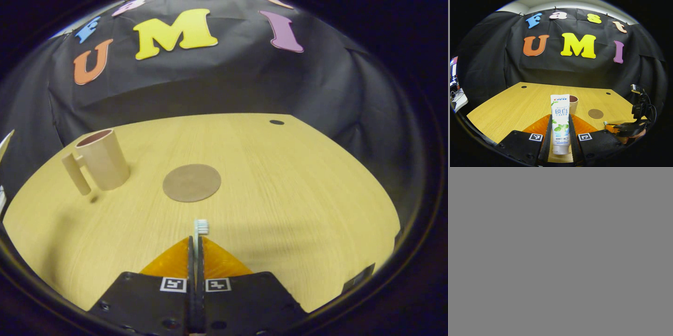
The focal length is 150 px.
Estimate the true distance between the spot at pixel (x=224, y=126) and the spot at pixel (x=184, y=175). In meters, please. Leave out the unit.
0.276
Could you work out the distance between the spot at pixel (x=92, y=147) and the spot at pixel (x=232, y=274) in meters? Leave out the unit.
0.247
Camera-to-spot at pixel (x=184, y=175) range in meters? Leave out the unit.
0.252
